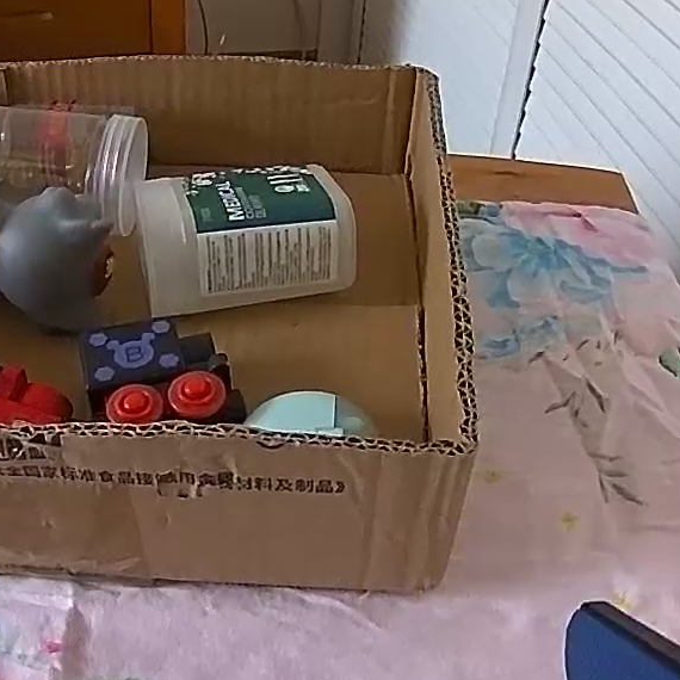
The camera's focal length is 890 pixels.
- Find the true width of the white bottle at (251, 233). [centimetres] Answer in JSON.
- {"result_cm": 8.4}
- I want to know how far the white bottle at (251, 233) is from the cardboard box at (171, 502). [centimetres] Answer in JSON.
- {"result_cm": 12.1}
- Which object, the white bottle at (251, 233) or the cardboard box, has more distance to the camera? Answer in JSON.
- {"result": "white bottle"}
